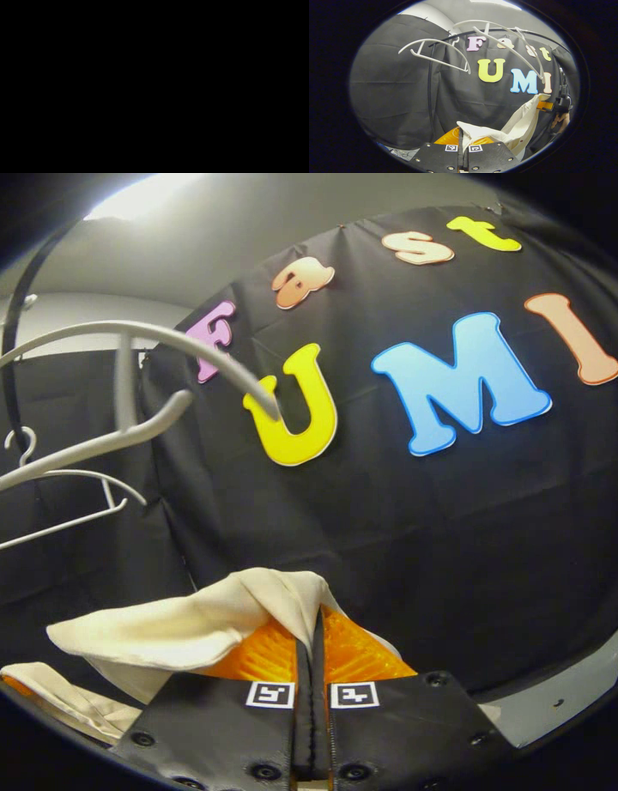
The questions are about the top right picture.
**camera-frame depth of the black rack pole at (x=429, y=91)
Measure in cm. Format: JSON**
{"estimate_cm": 39.5}

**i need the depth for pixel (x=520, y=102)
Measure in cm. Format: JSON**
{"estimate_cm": 62.3}

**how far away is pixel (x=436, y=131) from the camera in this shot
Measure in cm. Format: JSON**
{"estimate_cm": 89.0}

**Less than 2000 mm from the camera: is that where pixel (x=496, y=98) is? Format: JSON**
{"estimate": true}

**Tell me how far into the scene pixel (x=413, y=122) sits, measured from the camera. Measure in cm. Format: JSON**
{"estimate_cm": 66.1}

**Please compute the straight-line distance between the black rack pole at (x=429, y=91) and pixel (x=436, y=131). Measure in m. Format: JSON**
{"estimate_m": 0.876}

